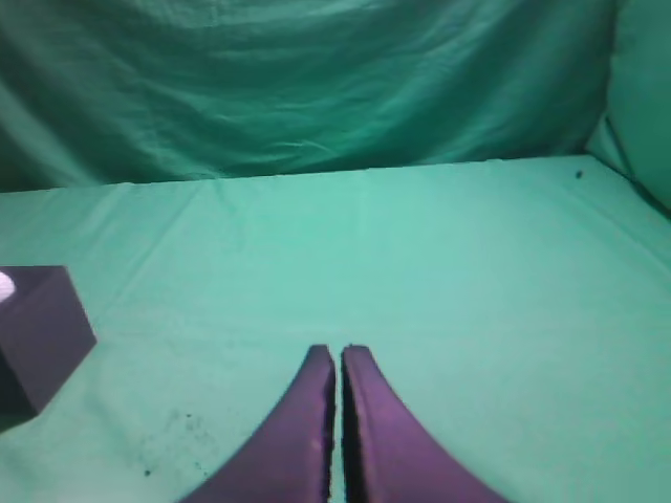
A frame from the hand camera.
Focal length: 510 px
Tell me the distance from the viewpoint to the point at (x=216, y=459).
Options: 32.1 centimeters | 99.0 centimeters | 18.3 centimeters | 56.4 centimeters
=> 32.1 centimeters
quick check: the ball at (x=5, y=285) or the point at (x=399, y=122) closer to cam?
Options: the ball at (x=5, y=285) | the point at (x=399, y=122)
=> the ball at (x=5, y=285)
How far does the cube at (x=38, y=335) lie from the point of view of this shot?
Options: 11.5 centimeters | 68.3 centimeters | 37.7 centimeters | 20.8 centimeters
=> 37.7 centimeters
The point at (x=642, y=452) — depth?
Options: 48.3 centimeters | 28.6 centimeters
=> 28.6 centimeters
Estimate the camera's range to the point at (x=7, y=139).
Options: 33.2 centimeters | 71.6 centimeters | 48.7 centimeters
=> 71.6 centimeters
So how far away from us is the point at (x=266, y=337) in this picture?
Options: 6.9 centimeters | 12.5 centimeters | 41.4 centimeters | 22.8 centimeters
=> 41.4 centimeters
